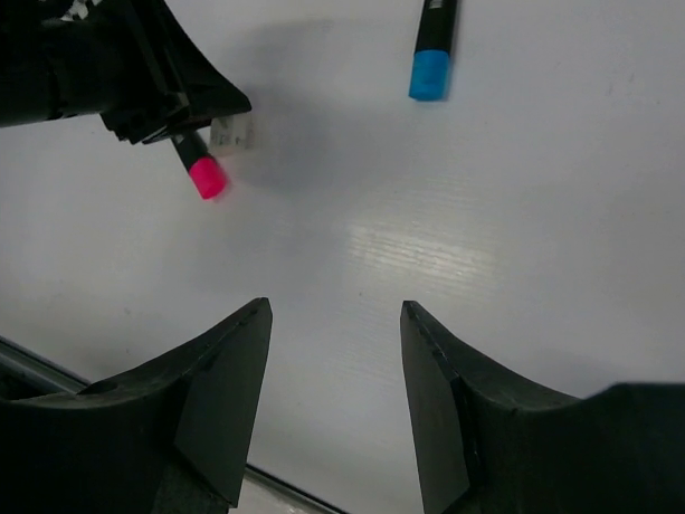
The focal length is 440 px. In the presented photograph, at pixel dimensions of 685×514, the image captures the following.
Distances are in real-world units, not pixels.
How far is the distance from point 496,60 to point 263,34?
224 mm

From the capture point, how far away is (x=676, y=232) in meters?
0.252

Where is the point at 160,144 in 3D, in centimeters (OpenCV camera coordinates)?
(-18.9, -11.7, 45.7)

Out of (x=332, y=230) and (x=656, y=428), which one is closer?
(x=656, y=428)

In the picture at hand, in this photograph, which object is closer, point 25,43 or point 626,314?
point 25,43

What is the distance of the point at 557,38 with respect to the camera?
295mm

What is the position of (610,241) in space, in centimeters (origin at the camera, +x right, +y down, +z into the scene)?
(16.6, -0.9, 26.6)

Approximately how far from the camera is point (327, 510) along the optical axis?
0.326 meters

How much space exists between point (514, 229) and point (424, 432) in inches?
8.63

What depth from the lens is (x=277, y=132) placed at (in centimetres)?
39.1

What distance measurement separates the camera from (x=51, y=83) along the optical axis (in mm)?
249

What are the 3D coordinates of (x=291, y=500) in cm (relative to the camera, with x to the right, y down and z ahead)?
(-4.0, 18.7, 33.7)

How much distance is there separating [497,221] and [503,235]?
0.010 meters

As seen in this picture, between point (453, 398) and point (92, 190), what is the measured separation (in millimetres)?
530

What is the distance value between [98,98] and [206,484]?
0.271 metres

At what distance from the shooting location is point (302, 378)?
34.9cm

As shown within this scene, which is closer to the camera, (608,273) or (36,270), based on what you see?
(608,273)

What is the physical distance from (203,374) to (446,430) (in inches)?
1.88

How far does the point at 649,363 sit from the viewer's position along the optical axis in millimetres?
250

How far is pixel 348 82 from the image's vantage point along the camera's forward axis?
0.365m

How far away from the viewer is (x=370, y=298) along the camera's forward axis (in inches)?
13.08

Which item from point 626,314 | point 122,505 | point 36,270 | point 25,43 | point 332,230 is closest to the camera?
point 122,505

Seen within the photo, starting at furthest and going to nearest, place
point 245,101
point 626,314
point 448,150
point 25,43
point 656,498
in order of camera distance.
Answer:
point 245,101 > point 448,150 > point 626,314 > point 25,43 > point 656,498
